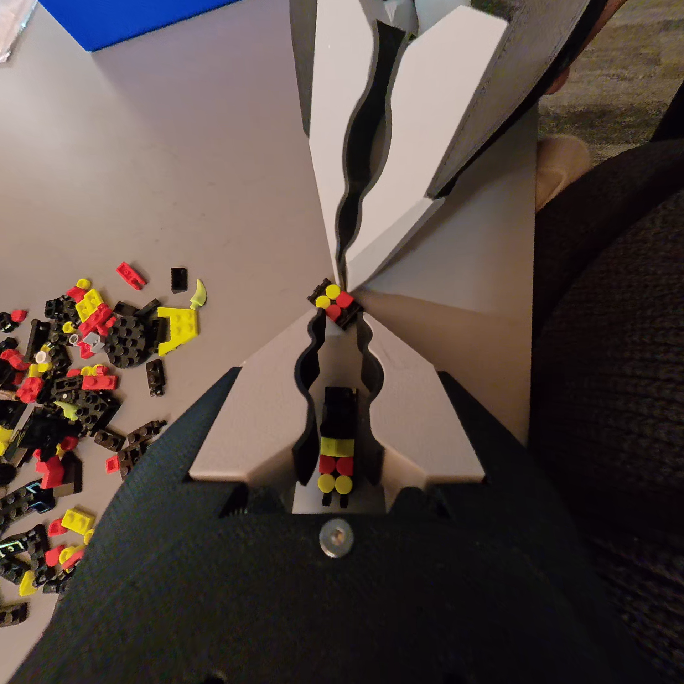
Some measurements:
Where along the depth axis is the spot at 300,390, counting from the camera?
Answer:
The range from the camera to the spot at 300,390 is 86 mm.
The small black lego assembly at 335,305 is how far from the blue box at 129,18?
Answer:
The blue box at 129,18 and the small black lego assembly at 335,305 are 320 mm apart.
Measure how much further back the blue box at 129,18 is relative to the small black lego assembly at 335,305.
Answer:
Depth-wise, the blue box at 129,18 exceeds the small black lego assembly at 335,305 by 90 mm.
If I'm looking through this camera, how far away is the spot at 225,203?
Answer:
The camera's distance to the spot at 225,203 comes out to 193 mm.
